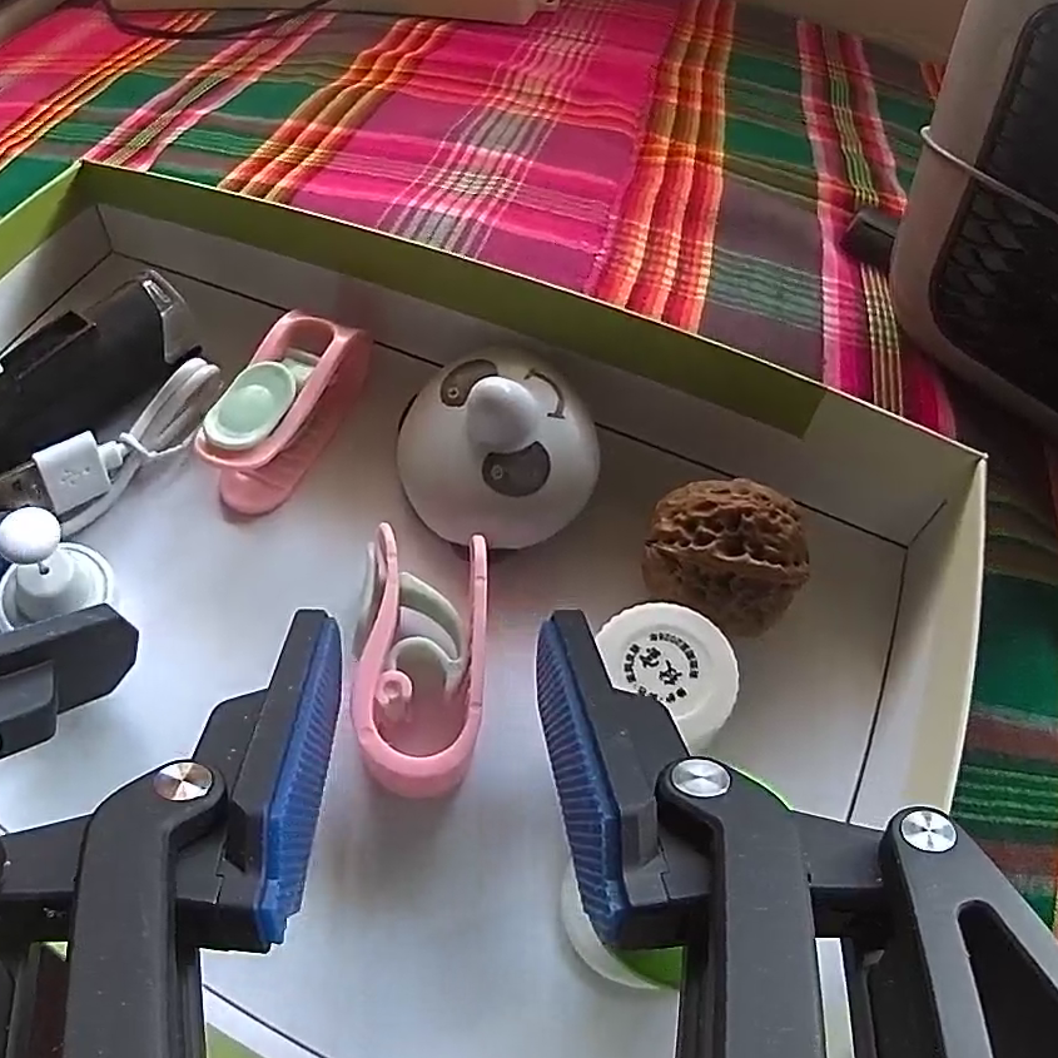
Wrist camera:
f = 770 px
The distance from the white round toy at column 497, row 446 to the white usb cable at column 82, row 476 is 9 centimeters.
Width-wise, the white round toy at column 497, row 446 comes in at 4 centimeters.
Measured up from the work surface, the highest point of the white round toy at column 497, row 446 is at 3 centimeters.
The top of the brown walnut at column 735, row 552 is 3 centimeters above the work surface.
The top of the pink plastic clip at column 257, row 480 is 2 centimeters above the work surface.
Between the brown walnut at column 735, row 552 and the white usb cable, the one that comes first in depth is the brown walnut.
